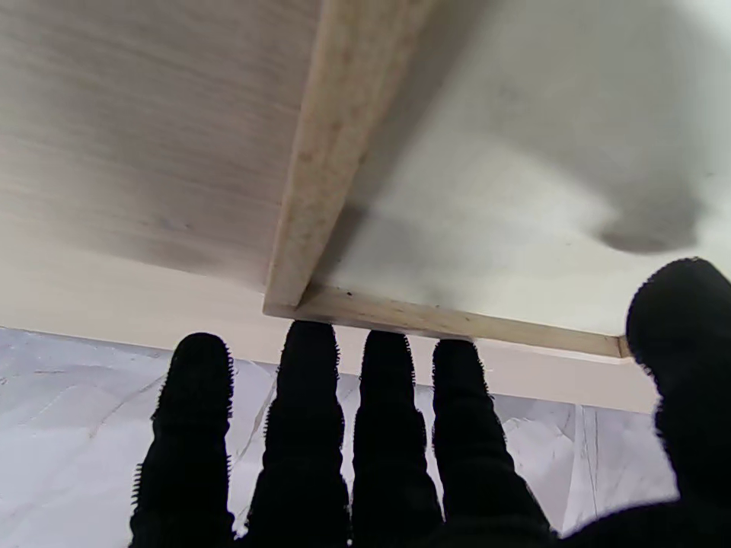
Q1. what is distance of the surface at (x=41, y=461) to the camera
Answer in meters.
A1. 0.275 m

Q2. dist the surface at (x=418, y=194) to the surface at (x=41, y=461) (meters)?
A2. 0.323 m

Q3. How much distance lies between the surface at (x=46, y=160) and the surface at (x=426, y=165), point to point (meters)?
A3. 0.080 m

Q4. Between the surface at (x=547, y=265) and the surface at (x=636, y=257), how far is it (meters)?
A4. 0.020 m

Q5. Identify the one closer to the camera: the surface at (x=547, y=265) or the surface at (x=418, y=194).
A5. the surface at (x=418, y=194)

